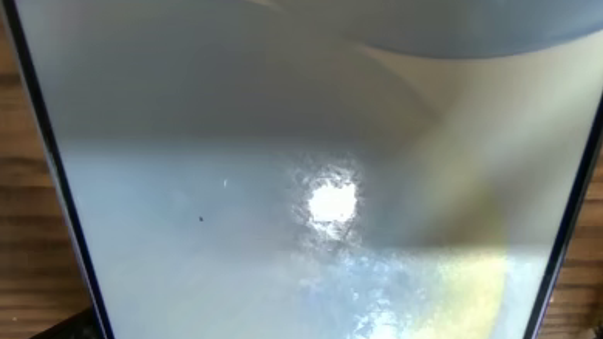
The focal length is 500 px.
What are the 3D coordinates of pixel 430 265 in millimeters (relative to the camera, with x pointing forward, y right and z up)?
(83, 22, -16)

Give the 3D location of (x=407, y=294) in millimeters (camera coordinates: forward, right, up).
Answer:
(86, 18, -22)

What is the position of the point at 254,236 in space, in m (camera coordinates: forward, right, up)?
(0.083, -0.007, -0.011)

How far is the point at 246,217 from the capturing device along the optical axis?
8.1 centimetres

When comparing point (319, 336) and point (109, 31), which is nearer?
point (109, 31)

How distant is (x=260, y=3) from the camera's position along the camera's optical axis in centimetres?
6.4

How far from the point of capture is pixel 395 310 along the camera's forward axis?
8.8 centimetres

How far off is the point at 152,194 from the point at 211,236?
0.037 feet

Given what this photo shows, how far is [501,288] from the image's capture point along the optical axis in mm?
84

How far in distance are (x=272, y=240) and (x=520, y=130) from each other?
4.2 centimetres

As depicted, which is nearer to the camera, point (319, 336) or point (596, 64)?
point (596, 64)

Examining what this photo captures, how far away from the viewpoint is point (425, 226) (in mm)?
79

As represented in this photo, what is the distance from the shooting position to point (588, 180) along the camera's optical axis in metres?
0.075

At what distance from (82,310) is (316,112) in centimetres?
5.8

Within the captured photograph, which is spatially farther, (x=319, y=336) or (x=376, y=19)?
(x=319, y=336)

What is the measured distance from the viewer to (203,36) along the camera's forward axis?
0.067 m

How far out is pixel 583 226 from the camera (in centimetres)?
8.2

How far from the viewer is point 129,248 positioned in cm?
8.6

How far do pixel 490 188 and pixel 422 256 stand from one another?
1.6 cm

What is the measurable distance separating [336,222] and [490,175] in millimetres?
25
